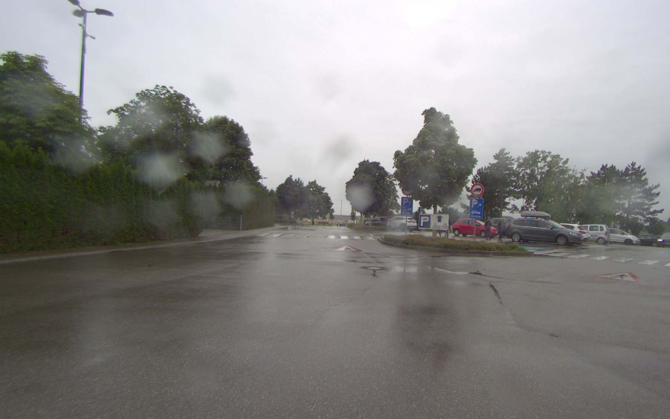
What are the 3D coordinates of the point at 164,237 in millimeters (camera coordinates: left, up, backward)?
(7507, -1183, -16744)

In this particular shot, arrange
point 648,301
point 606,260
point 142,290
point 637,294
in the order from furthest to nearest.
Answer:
point 142,290, point 606,260, point 637,294, point 648,301

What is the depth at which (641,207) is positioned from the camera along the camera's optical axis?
2229 inches

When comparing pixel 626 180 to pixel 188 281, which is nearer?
pixel 188 281

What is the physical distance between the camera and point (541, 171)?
2526 inches

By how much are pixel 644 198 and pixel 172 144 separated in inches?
2720

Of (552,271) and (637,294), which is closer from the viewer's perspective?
(637,294)

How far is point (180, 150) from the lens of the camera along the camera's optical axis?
23.0 meters

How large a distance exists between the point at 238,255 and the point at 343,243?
1058 centimetres

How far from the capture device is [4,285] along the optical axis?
10782 mm

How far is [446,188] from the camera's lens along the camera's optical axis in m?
17.6

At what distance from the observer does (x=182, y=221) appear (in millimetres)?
17727

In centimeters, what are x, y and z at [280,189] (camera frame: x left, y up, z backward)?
(782, 283, -5481)

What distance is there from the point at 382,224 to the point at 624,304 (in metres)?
32.4

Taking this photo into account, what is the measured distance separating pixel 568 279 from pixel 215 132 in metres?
35.8

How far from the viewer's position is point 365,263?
10.9 m

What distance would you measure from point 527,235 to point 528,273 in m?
17.6

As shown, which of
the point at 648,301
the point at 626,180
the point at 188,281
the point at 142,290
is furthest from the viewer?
the point at 626,180

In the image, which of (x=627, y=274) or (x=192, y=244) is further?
(x=192, y=244)

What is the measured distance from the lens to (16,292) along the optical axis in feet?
36.4

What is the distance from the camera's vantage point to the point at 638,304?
21.1 feet

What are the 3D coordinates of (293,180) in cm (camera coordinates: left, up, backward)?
(696, 468, -6298)

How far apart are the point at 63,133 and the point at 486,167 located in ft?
206
